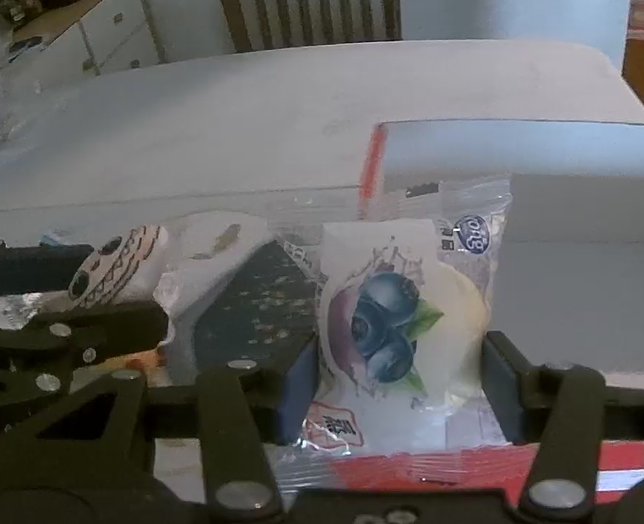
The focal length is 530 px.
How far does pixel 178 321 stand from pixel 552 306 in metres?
0.266

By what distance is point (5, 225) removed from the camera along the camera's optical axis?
0.527 m

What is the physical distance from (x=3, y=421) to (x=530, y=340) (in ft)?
0.973

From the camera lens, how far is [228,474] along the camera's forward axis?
65 millimetres

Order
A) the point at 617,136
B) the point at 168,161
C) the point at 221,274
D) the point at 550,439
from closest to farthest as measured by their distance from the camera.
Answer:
the point at 550,439, the point at 617,136, the point at 221,274, the point at 168,161

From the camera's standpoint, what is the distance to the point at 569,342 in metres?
0.311

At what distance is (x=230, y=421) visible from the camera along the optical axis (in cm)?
8.0

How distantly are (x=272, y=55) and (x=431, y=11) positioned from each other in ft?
2.310

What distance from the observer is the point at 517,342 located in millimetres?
319

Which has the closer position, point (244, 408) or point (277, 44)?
point (244, 408)

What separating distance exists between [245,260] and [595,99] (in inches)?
15.48

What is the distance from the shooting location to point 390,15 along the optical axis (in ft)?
3.756

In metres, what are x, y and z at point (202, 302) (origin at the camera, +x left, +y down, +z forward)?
(0.091, 0.031, 0.397)

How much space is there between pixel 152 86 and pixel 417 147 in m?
0.476

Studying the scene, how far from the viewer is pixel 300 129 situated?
53.5 centimetres

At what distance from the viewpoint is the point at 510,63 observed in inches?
22.24

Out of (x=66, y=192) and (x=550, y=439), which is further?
(x=66, y=192)

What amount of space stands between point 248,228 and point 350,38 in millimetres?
961

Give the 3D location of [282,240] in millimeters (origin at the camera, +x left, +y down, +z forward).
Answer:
(32, -17, 426)

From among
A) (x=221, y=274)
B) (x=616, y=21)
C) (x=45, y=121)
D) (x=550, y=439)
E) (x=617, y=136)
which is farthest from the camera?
(x=616, y=21)

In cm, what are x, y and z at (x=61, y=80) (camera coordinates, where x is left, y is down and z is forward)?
(54.8, -35.5, 96.2)

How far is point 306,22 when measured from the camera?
123.1 cm

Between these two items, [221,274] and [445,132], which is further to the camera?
[221,274]
